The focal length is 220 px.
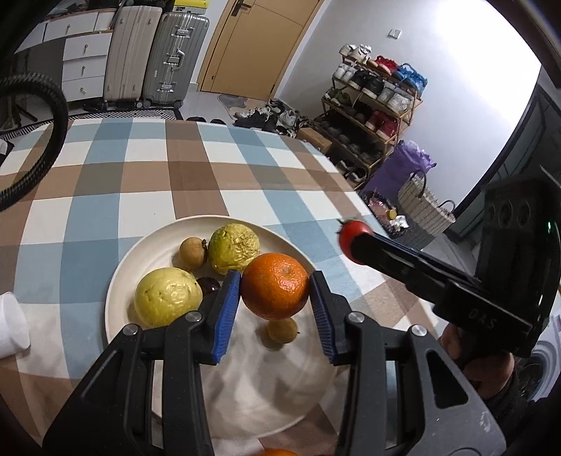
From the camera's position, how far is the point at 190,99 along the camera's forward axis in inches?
62.21

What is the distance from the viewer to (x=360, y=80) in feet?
3.911

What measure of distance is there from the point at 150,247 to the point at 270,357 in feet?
0.460

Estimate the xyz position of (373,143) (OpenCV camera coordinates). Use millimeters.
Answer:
(741, -571, 1423)

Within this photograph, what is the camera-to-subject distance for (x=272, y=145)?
0.440 m

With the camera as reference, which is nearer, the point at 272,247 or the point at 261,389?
the point at 261,389

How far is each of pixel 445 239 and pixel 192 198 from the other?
242.4cm

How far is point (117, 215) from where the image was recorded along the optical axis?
187mm

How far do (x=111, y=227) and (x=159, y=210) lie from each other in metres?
0.060

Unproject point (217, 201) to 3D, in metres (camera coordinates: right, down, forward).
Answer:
(-0.072, -0.023, 0.265)

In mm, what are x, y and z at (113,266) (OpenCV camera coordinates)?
(-147, 43, 153)

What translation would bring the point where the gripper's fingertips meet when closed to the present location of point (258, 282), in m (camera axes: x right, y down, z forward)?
(-0.009, -0.001, -0.018)

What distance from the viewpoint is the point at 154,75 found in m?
1.048

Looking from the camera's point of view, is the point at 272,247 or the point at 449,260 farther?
the point at 449,260

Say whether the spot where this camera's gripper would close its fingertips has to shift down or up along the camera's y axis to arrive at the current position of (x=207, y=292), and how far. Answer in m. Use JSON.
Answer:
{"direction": "down", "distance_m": 0.022}

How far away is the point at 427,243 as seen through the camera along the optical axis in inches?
39.09

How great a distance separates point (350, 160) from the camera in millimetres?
1505

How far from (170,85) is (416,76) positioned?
1700mm

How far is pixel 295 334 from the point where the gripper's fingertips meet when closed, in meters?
0.073

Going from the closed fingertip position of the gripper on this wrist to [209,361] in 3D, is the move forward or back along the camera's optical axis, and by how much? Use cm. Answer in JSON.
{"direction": "back", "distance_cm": 6.7}

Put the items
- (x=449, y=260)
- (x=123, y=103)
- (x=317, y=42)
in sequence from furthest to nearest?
(x=317, y=42), (x=449, y=260), (x=123, y=103)

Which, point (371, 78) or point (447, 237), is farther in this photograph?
point (447, 237)

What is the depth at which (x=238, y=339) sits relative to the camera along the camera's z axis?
0.161 meters

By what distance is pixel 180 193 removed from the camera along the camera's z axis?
0.811 ft

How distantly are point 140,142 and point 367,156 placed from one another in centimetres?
146.1

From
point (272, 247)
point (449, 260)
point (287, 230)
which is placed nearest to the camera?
point (272, 247)

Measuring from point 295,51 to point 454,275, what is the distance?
259.4 cm
